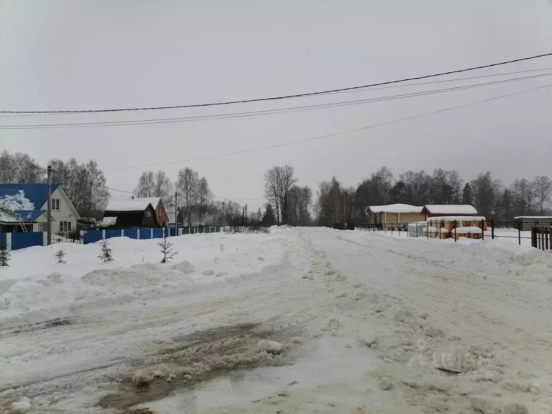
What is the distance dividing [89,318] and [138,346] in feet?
7.09

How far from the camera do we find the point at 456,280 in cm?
909

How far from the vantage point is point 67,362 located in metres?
4.36

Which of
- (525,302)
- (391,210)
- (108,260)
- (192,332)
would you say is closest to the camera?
(192,332)

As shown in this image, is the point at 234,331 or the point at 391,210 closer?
the point at 234,331

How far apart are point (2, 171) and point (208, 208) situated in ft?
129

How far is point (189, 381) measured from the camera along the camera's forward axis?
377cm

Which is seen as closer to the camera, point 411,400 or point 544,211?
point 411,400

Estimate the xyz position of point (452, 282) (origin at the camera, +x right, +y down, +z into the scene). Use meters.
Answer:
(4.95, 2.11, 8.78)

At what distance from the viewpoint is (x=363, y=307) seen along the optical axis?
6.39 meters

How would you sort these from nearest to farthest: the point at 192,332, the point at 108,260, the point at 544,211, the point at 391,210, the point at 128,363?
the point at 128,363 → the point at 192,332 → the point at 108,260 → the point at 544,211 → the point at 391,210

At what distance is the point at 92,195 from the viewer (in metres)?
68.9

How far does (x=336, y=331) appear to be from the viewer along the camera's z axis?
5.27 meters

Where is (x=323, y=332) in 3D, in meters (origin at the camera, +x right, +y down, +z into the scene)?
(0.81, 2.13, 5.29)

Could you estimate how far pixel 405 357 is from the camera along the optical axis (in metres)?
4.23

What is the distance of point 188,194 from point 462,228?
5917 centimetres

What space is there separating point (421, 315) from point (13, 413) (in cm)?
583

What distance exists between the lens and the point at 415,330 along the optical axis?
16.7ft

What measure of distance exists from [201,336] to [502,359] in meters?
4.39

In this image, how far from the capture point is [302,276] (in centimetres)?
1046

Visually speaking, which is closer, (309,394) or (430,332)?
(309,394)

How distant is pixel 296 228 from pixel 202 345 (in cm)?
4627

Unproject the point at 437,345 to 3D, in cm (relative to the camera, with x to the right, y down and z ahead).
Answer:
(235, 202, 454)
